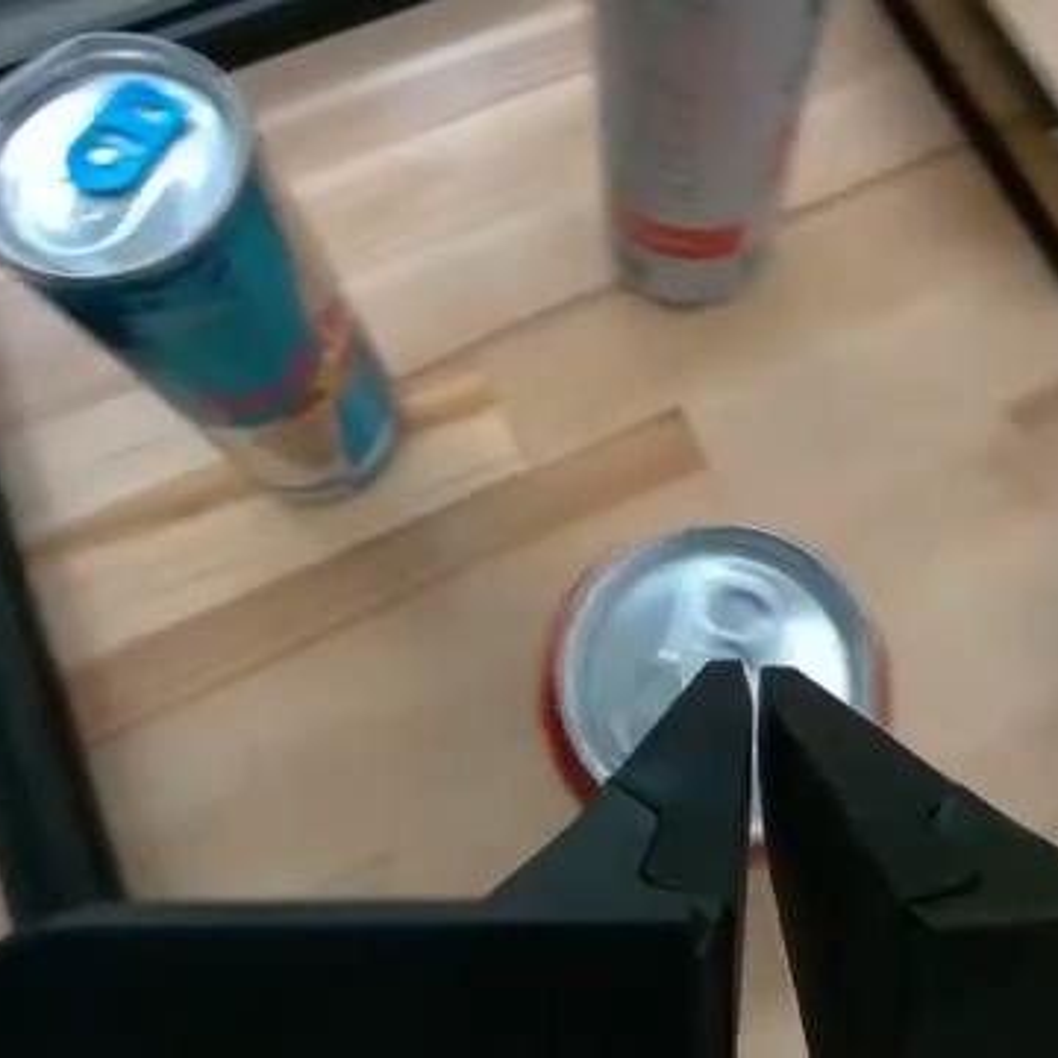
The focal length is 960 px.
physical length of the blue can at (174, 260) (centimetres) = 12.2
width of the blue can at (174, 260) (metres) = 0.047
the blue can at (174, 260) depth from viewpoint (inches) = 6.7
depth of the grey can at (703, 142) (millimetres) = 234
